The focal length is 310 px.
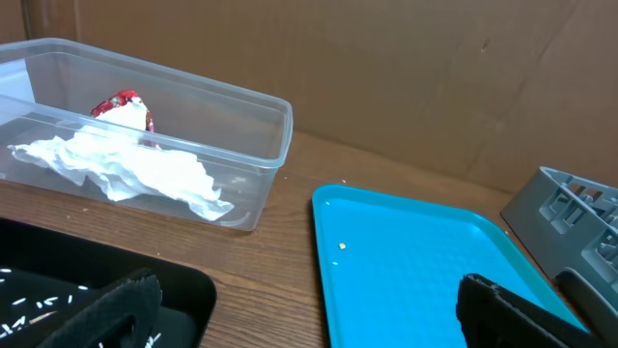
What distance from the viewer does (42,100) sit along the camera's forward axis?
0.382 meters

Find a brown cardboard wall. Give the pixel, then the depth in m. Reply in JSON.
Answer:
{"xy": [386, 68], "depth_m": 0.548}

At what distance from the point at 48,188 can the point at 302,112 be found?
0.401 metres

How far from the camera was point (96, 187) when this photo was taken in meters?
0.310

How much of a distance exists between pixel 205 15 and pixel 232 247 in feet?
1.353

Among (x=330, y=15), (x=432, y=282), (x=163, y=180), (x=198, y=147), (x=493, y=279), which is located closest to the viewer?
(x=198, y=147)

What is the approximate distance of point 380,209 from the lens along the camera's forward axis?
17.95 inches

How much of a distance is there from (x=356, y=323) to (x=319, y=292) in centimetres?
4.4

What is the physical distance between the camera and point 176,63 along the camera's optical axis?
568 mm

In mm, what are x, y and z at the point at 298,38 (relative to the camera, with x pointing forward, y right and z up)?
(533, -20, 234)

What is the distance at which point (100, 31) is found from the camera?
1.803ft

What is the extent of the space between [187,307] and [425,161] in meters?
0.526

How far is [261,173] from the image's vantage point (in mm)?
288

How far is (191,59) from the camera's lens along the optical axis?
56.2cm

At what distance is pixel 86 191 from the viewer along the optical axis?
31.2 cm

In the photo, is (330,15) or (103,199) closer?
(103,199)

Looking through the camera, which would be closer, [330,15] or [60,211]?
[60,211]

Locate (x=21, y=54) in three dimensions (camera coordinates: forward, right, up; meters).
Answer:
(0.346, -0.322, 0.135)
